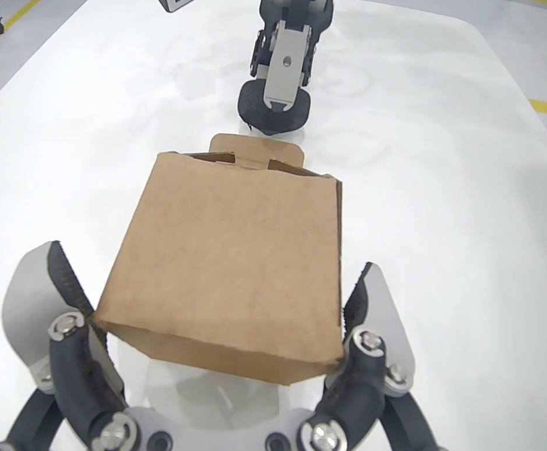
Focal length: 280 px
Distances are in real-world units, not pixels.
straight-line distance the spot at <136, 46> to the spot at <426, 47>: 37 cm
straight-line distance the spot at <259, 21> to the spot at <340, 108>: 20 cm
straight-line distance the spot at <159, 297> to the spot at <301, 104>: 21 cm
camera-nearest of the spot at <259, 21> and the spot at <159, 297>: The spot at <159, 297>
the spot at <136, 46> distance from lens: 32 cm
sensor-to-spot at <426, 47> distance: 41 cm
depth of the spot at <301, 104>: 25 cm
